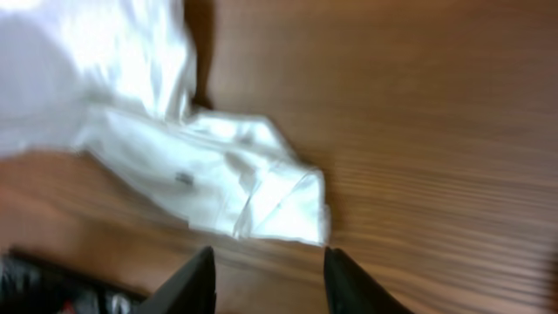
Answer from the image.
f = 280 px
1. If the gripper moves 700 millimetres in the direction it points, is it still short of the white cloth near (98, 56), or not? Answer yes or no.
no
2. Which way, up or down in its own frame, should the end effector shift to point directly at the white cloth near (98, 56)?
To aim directly at the white cloth near (98, 56), the end effector must shift, in its own frame, up.
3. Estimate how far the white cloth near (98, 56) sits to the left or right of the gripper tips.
Roughly 8.3 inches left for the white cloth near (98, 56).
